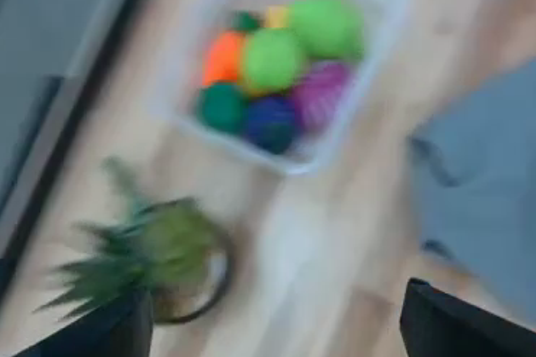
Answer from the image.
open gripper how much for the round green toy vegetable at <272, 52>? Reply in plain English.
The physical width of the round green toy vegetable at <272, 52> comes out to 5.1 centimetres.

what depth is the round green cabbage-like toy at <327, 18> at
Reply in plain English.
Relative to the camera, the round green cabbage-like toy at <327, 18> sits at a depth of 37.7 centimetres.

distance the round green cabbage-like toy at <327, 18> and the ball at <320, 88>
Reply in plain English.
Between the round green cabbage-like toy at <327, 18> and the ball at <320, 88>, the distance is 5.7 centimetres.

